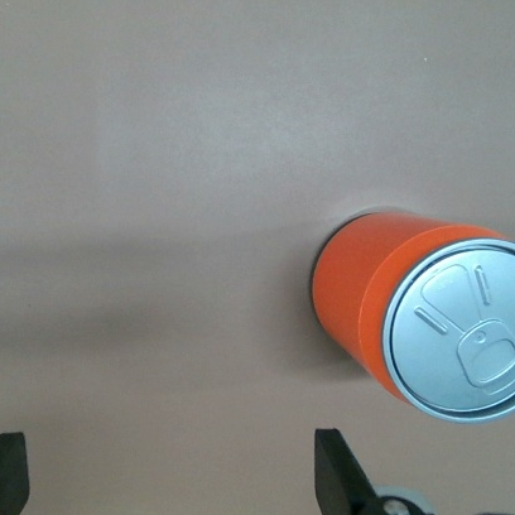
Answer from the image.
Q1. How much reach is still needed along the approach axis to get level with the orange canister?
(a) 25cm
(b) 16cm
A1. (a)

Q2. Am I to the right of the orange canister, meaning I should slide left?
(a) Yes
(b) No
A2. (b)

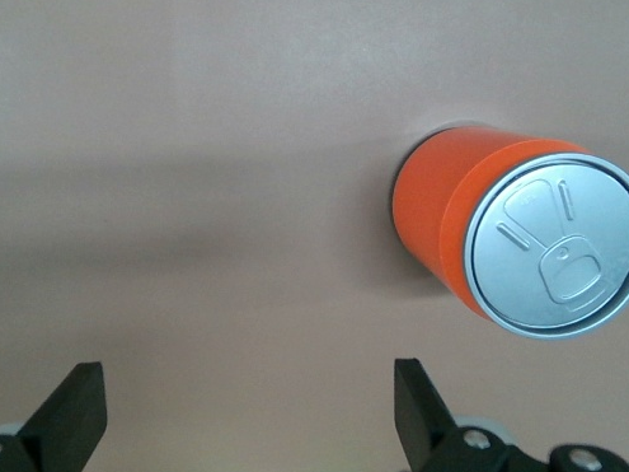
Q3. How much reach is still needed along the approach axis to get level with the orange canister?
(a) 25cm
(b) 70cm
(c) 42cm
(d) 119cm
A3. (a)

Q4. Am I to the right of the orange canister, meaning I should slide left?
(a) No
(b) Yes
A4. (a)

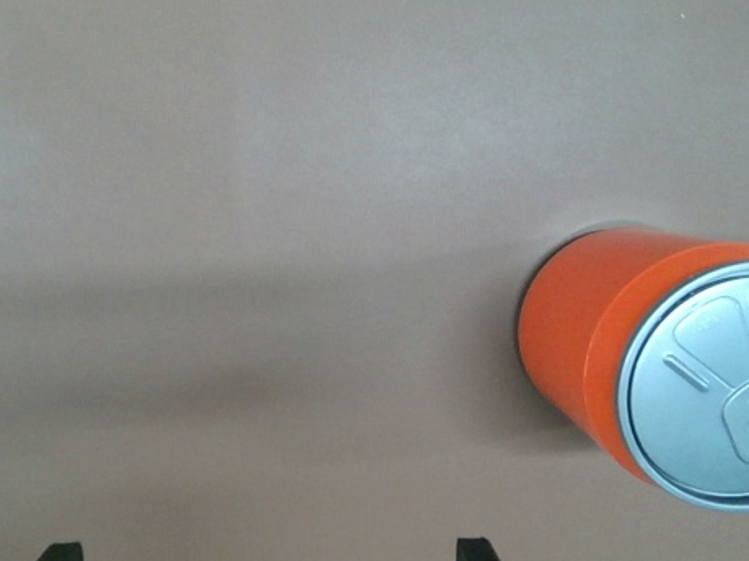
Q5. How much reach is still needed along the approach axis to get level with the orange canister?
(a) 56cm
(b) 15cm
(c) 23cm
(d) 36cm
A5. (c)

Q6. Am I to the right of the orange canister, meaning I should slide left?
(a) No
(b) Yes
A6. (a)

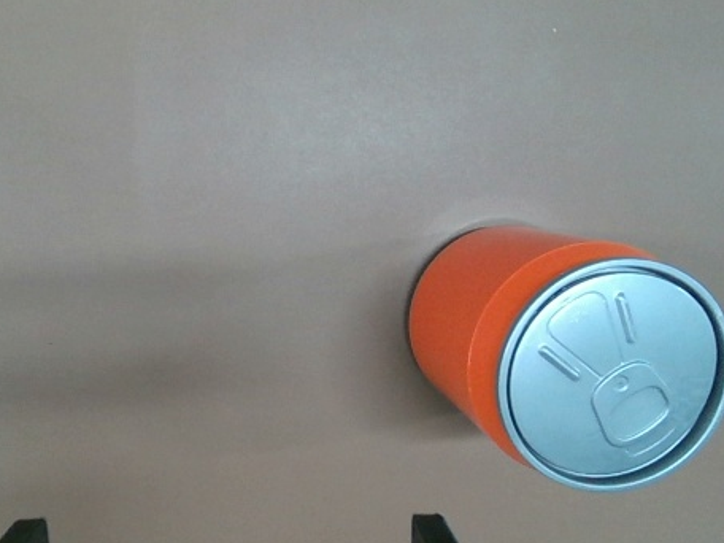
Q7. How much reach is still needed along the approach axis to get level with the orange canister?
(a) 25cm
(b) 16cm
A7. (a)

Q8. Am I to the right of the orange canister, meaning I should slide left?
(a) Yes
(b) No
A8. (b)

